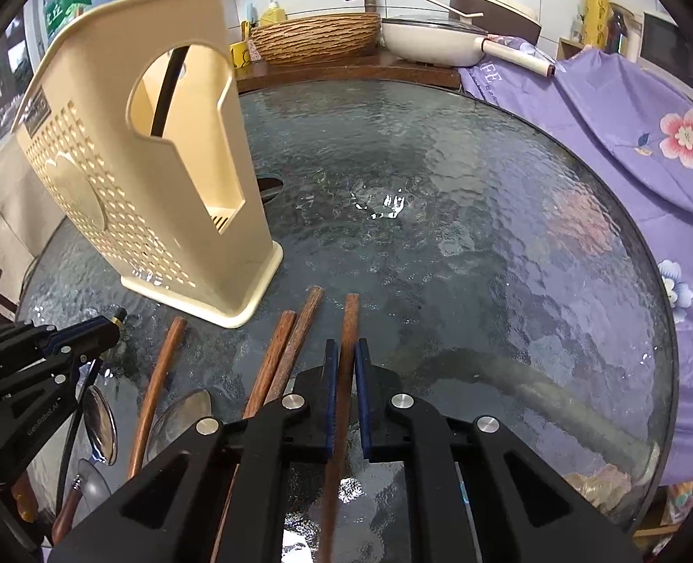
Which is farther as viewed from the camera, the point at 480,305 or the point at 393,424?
the point at 480,305

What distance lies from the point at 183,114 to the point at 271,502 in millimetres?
160

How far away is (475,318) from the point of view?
0.14m

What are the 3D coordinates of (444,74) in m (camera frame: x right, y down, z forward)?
(0.234, -0.486, 0.495)

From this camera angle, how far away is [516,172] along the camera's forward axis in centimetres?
22.5

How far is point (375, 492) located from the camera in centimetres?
9.5

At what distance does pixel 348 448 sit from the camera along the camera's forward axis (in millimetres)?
108

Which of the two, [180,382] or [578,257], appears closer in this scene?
[180,382]

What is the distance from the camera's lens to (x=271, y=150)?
0.882 ft

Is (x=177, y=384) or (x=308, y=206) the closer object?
(x=177, y=384)

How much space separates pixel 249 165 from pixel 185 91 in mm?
54

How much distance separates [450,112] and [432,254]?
277 mm

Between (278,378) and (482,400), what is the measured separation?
9.9 centimetres

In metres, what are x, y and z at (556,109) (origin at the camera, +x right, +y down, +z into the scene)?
(0.461, -0.372, 0.388)

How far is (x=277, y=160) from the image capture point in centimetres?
25.3

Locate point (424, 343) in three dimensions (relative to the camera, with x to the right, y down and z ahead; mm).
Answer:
(39, 31, 135)

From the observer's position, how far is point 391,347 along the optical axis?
0.14 meters

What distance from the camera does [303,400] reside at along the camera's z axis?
80mm

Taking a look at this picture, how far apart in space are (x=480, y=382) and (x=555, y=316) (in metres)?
0.07

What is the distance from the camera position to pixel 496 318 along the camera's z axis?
139 millimetres

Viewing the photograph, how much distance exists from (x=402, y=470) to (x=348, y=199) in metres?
0.18

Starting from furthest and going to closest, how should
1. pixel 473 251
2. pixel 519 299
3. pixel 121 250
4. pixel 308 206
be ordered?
pixel 308 206, pixel 473 251, pixel 519 299, pixel 121 250

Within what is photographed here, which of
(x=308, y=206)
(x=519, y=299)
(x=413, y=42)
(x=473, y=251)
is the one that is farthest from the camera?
(x=413, y=42)
